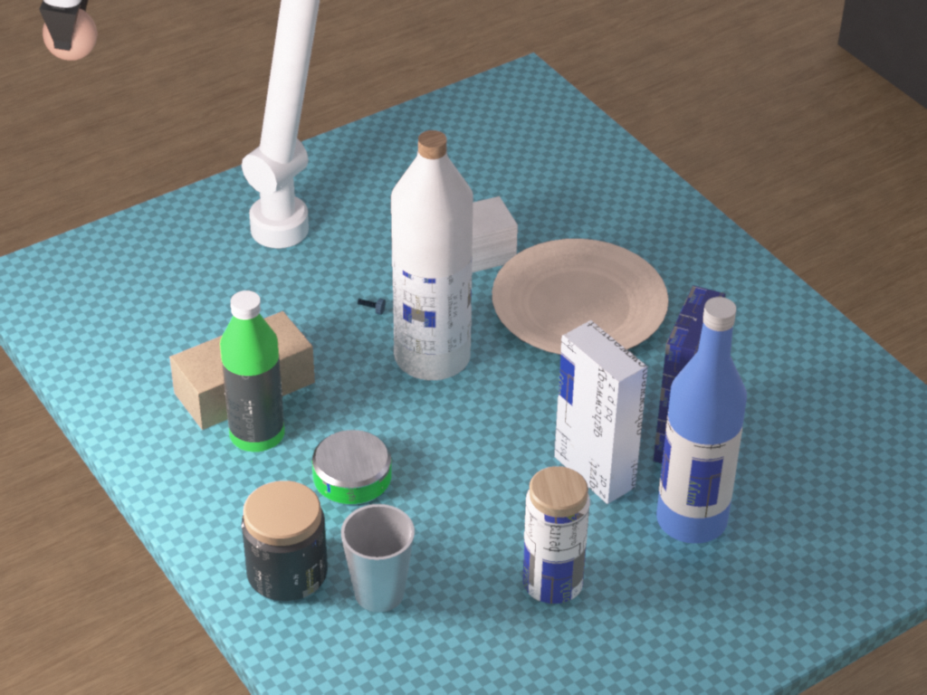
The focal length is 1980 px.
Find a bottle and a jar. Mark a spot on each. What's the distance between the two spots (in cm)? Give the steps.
Bottle: pixel (703, 434), depth ≈ 196.8 cm
Jar: pixel (284, 541), depth ≈ 195.2 cm
Gap in the image plane ≈ 42.9 cm
Depth gap = 196.8 - 195.2 = 1.6 cm
Total distance = √(gap in the image plane² + depth gap²) = √(42.9² + 1.6²) = 42.9 cm
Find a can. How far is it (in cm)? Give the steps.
Position in the image: (351, 467)
Opposite edges: (312, 467), (391, 467)
Size in pixels = 391 - 312 = 79 px
Real size ≈ 8.4 cm
Depth = focal length · real size / size in pixels = 1980 · 8.4 / 79 = 210.5 cm
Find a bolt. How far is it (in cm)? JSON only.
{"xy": [374, 305], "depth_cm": 232.8}
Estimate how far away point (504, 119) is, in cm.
261.2
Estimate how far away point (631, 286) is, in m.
2.36
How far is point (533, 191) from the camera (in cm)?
250.4
